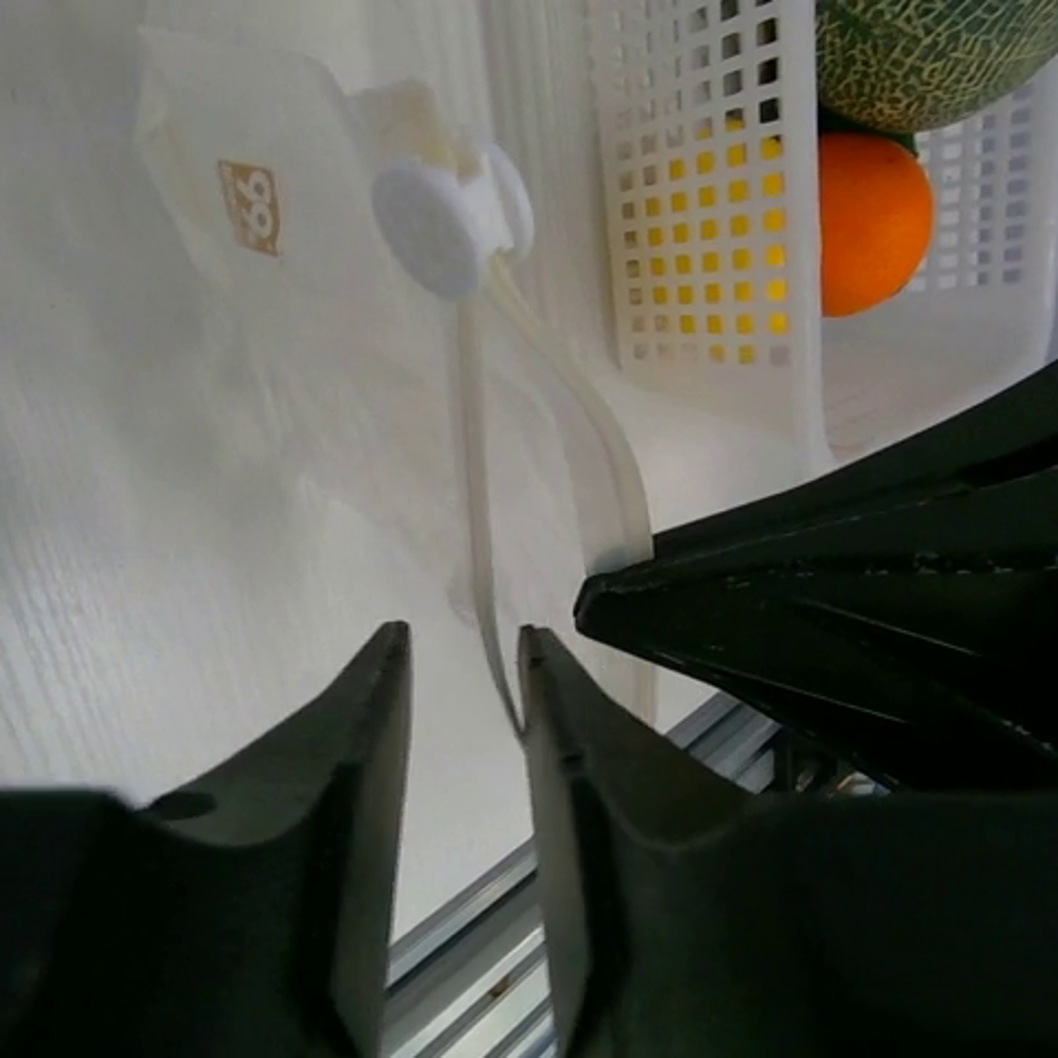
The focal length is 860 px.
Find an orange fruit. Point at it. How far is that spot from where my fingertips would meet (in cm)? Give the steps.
Where the fingertips would meet: pixel (470, 648), depth ≈ 14.9 cm
Orange fruit: pixel (878, 197), depth ≈ 35.1 cm
Ahead = object depth - fingertip depth = 35.1 - 14.9 = 20.2 cm
Right of the fingertips ≈ 16.5 cm
Down from the fingertips ≈ -15.9 cm
Straight-line distance = √(ahead² + right² + down²) = √(20.2² + 16.5² + (-15.9)²) = 30.5 cm
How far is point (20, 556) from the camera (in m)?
0.213
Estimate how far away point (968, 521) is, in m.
0.124
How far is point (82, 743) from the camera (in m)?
0.230
